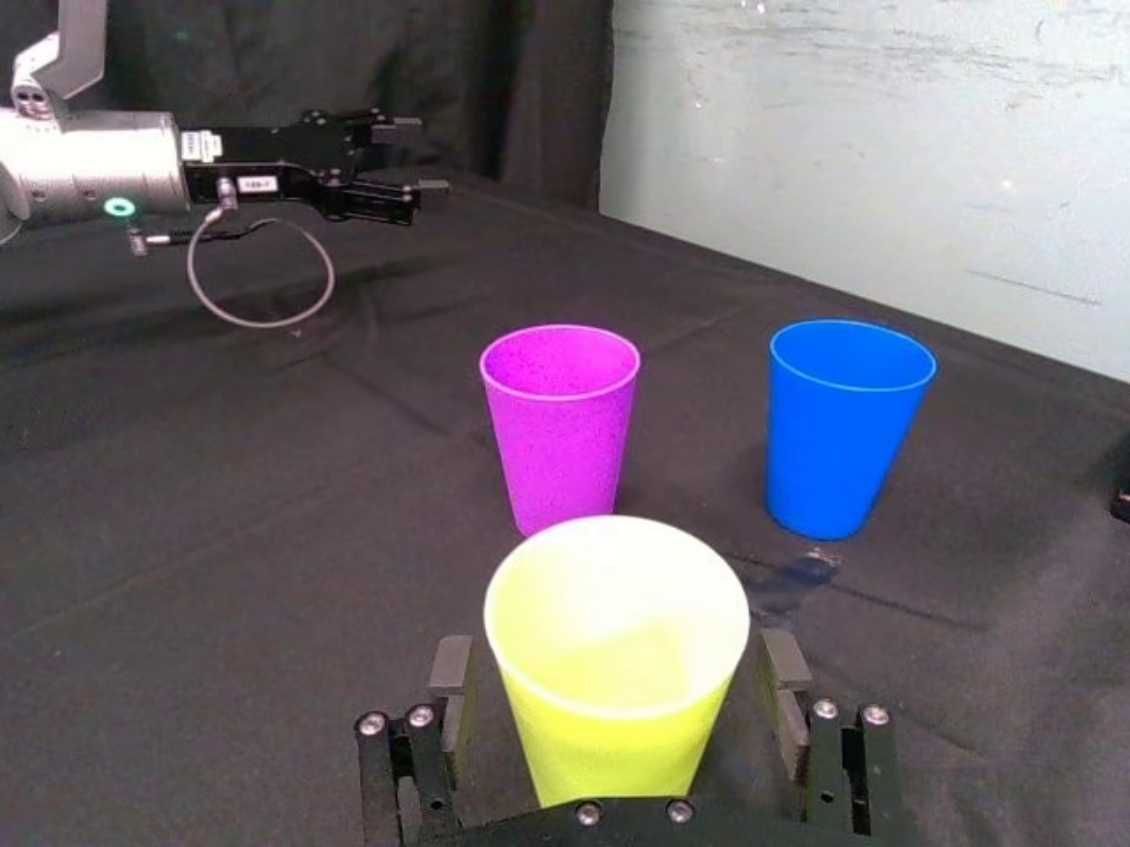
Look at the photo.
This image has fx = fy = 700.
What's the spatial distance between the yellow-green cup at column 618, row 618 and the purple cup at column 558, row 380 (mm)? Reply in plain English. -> The distance of the yellow-green cup at column 618, row 618 from the purple cup at column 558, row 380 is about 139 mm.
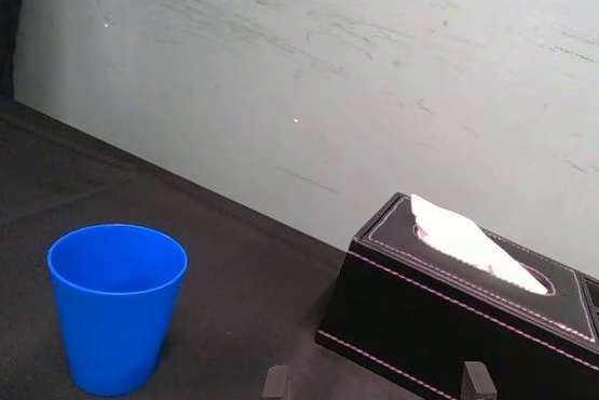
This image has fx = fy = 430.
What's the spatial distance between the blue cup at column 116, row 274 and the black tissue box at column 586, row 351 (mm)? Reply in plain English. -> The distance of the blue cup at column 116, row 274 from the black tissue box at column 586, row 351 is about 286 mm.
